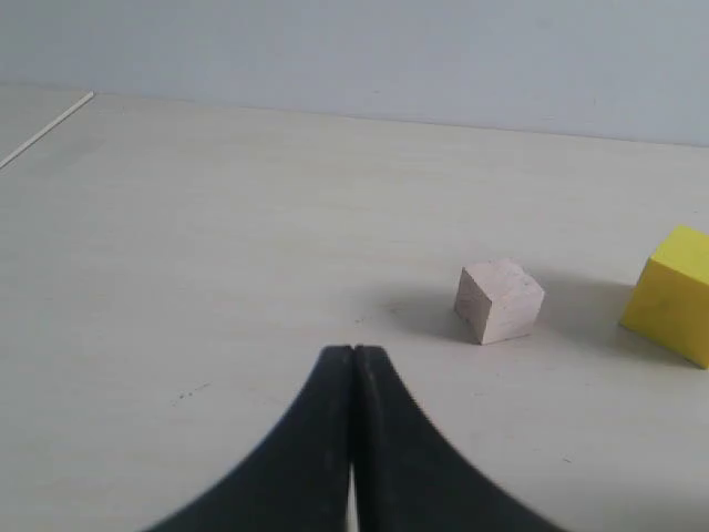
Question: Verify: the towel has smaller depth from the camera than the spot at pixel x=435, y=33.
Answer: can't see any towel

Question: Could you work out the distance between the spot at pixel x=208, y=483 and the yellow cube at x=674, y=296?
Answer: 0.303 meters

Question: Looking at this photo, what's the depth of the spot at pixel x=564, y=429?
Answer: 0.316 meters

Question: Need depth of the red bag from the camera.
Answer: not in this picture

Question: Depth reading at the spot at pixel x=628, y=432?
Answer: 0.317 meters

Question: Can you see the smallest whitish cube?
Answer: yes

